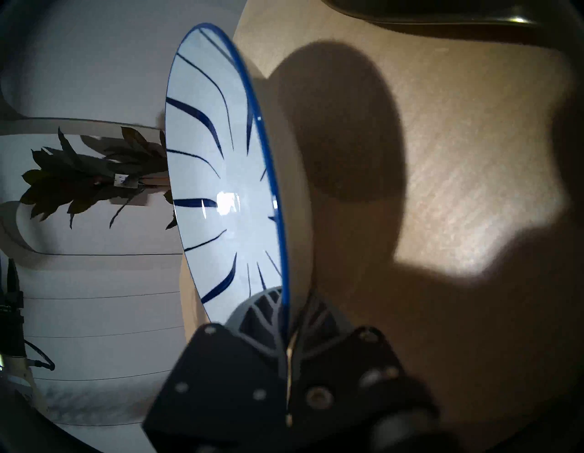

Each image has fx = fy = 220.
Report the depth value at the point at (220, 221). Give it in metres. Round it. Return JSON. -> {"result_m": 0.20}
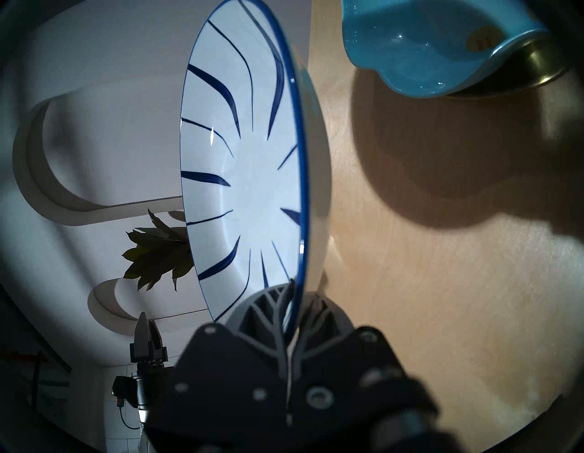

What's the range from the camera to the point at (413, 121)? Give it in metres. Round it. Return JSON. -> {"result_m": 0.18}
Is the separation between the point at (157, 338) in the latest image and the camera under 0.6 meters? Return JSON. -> {"result": true}
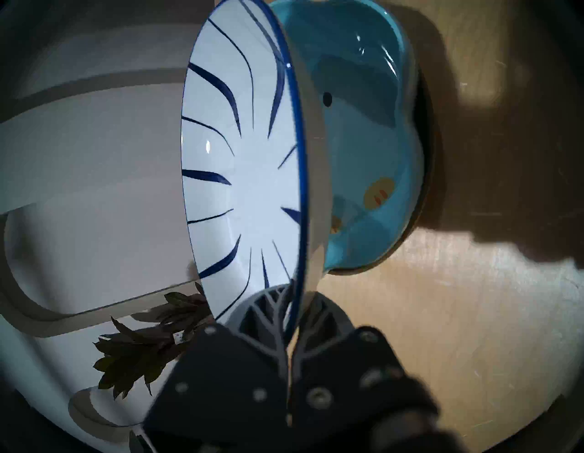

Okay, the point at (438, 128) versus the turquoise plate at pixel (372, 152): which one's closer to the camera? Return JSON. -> {"result": "point at (438, 128)"}
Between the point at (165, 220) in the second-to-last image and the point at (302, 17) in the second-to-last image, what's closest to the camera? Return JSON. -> {"result": "point at (302, 17) in the second-to-last image"}
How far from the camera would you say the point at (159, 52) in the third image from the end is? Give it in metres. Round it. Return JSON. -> {"result_m": 1.02}
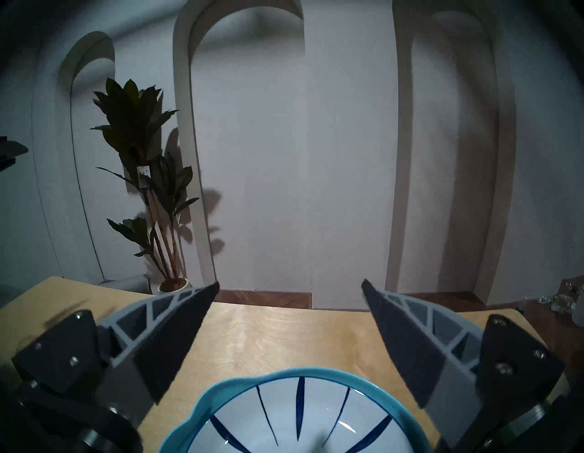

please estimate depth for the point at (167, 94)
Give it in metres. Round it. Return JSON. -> {"result_m": 1.24}
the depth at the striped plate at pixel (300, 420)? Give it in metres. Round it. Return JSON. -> {"result_m": 0.21}
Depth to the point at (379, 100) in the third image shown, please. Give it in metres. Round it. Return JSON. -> {"result_m": 0.14}
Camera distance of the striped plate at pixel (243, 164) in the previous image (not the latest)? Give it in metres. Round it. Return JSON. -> {"result_m": 0.18}
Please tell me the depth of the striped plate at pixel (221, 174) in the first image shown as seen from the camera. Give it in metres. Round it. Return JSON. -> {"result_m": 0.19}
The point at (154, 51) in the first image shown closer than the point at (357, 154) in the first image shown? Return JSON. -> {"result": false}
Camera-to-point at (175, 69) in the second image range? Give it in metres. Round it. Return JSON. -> {"result_m": 0.99}
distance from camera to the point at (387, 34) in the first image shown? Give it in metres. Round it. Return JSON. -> {"result_m": 0.08}
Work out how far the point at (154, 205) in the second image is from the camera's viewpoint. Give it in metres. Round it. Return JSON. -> {"result_m": 1.45}
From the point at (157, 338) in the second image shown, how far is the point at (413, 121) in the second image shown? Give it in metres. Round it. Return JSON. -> {"result_m": 0.56}
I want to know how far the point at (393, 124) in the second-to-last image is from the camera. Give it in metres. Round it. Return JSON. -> {"result_m": 0.14}
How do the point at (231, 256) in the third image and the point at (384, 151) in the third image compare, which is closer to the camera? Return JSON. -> {"result": "point at (384, 151) in the third image"}
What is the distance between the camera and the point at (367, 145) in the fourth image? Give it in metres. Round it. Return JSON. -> {"result_m": 1.20}
